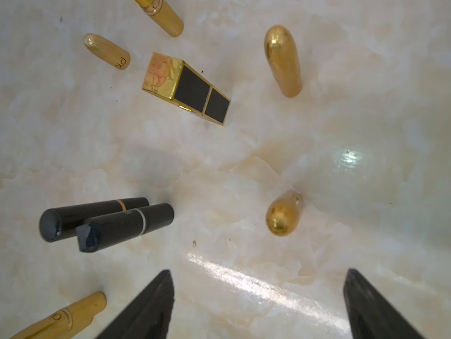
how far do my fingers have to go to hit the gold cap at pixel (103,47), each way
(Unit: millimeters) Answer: left 145, up 81 and forward 162
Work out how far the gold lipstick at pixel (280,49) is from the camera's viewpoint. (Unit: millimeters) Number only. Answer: 123
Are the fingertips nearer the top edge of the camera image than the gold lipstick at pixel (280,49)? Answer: no
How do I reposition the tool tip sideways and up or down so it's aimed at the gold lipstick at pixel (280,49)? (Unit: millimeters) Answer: right 11 and up 83
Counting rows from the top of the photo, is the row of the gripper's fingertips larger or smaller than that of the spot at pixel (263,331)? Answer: smaller
